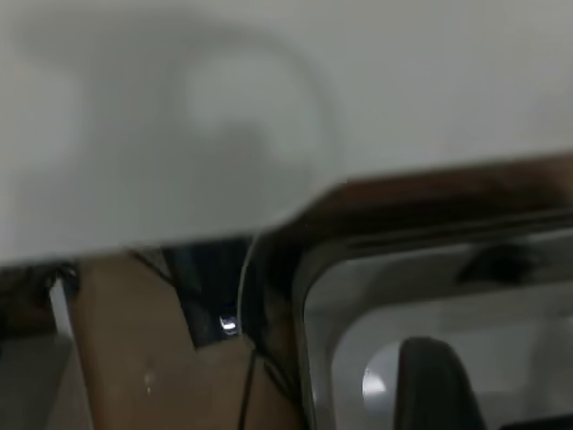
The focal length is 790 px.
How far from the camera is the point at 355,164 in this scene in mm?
453

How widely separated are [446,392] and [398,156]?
35.7 cm

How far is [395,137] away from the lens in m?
0.453

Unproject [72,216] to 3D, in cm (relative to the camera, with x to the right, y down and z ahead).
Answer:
(-11.8, 0.1, 43.9)

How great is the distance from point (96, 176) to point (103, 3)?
0.092m

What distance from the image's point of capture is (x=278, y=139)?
44.4 cm

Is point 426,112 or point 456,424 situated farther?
point 426,112

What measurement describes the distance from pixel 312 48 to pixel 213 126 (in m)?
0.069

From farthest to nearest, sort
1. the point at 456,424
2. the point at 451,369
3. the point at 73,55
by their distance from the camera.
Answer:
the point at 73,55 > the point at 451,369 > the point at 456,424

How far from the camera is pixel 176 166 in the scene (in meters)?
0.440

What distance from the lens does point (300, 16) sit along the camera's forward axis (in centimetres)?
43.0

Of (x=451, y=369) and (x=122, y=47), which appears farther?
(x=122, y=47)

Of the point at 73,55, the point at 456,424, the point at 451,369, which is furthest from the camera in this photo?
the point at 73,55

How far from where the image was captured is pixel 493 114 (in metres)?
0.457

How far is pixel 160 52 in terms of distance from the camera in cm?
42.5

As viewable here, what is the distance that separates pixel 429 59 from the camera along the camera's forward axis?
445mm

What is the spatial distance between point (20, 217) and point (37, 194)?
16 mm

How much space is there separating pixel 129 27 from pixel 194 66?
39mm

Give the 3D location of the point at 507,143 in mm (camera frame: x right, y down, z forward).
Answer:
(127, -41, 462)

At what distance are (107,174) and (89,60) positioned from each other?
2.44 inches

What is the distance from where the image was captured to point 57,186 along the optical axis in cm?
43.4

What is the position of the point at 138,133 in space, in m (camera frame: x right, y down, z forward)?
(-0.081, -0.045, 0.433)
